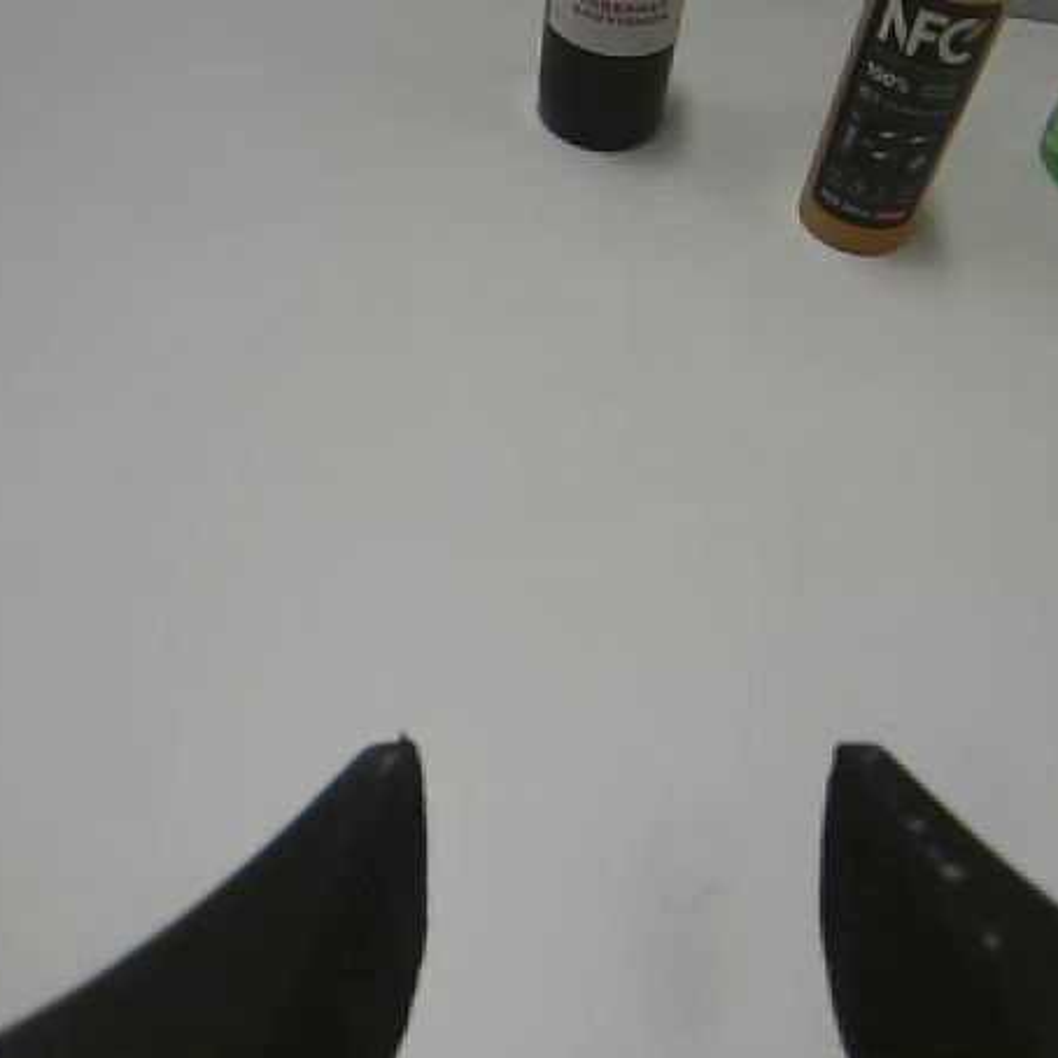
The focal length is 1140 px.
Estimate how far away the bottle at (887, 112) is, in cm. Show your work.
True size ≈ 5.0 cm
Edge pixels: (834, 95), (949, 133)
Size in the image = √((949 − 834)² + (133 − 95)²) = 121 px
Distance = focal length × true size ÷ size in the image = 1140 × 5.0 ÷ 121 = 47.1 cm
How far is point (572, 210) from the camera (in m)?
0.52
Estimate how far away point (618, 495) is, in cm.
42.2
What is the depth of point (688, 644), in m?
0.39
